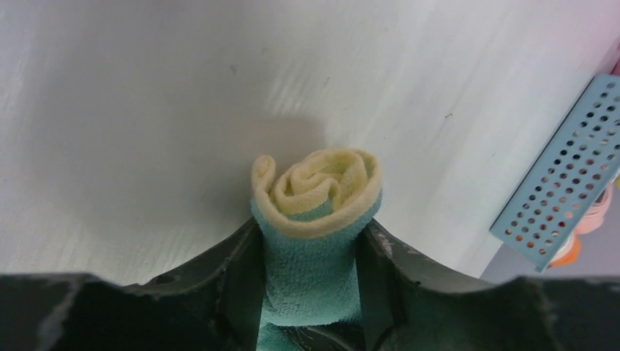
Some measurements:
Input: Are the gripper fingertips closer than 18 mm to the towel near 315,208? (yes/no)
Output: No
